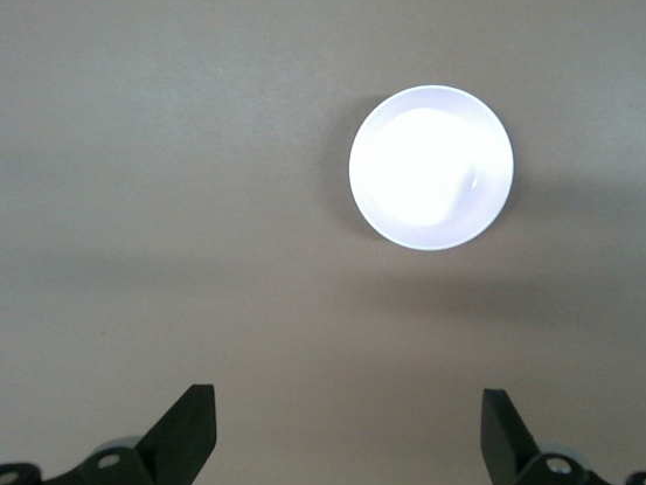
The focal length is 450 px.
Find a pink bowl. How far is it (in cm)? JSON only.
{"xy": [431, 184], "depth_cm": 37.1}
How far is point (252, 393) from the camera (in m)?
0.418
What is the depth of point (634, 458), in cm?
42.6
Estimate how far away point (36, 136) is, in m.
0.373
